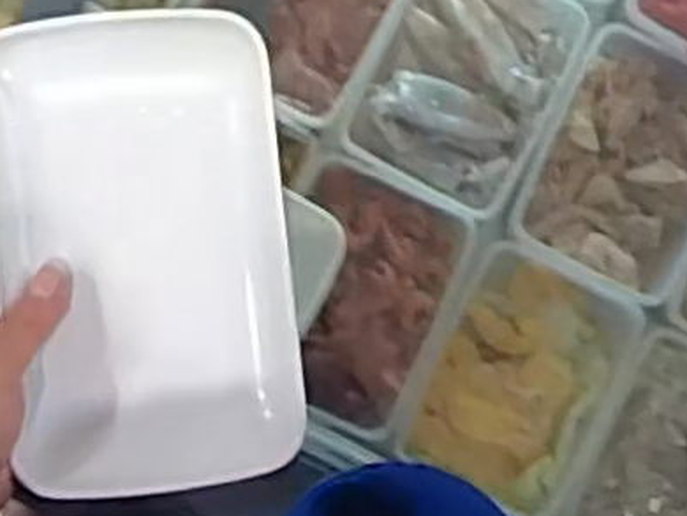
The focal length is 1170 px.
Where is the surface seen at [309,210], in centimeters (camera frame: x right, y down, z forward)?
(-2.3, -3.2, 78.9)

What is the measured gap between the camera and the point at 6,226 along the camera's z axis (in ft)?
1.719

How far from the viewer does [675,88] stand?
86.8cm

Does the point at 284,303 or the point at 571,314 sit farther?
the point at 571,314

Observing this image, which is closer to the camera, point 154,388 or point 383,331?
point 154,388

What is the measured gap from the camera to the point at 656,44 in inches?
33.49

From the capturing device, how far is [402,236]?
85.8 centimetres

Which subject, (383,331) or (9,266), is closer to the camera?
(9,266)

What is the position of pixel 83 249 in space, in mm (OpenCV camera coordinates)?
(-119, -4, 541)

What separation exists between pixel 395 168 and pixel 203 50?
0.334m

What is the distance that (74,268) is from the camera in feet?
1.777

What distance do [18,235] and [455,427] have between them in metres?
0.428

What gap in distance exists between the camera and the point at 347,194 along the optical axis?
858 millimetres

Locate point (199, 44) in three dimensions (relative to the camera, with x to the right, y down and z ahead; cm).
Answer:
(-6.4, -9.5, 52.2)

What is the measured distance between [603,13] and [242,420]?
47.4 centimetres

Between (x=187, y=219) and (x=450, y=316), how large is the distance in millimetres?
342

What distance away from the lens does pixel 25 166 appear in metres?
0.525

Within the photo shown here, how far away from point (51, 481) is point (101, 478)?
22mm

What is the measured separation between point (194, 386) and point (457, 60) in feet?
1.252

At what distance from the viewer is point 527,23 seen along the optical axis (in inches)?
33.26

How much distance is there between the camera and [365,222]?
860 millimetres
